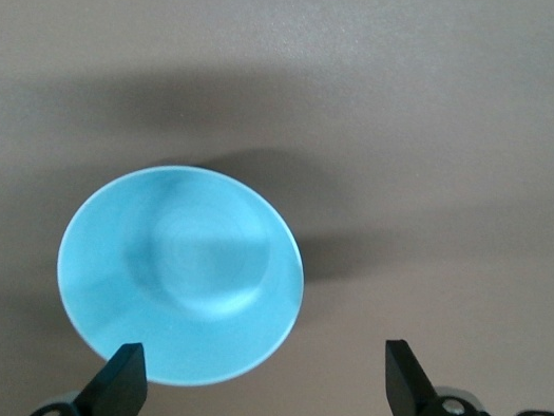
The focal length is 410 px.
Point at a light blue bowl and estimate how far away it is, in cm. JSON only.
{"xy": [178, 262], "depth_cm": 24.5}
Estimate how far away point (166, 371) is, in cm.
22.1
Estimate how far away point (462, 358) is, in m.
0.27
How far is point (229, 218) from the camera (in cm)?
23.8
